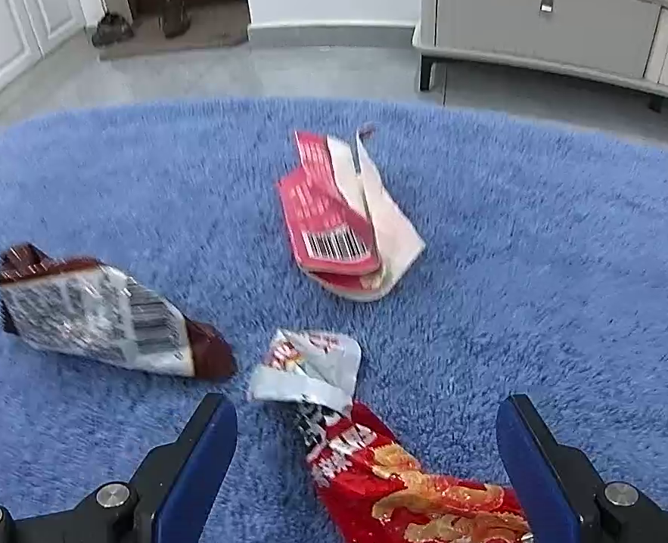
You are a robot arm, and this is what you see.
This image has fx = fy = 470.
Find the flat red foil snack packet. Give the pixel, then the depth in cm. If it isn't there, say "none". (420, 513), 9.9cm
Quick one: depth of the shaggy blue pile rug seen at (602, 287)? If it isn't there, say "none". approx. 15.3cm
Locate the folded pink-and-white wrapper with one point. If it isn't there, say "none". (345, 218)
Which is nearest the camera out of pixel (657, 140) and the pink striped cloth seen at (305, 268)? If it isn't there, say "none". none
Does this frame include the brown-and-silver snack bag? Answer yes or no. yes
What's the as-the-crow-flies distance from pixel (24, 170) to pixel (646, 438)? approx. 35.6cm
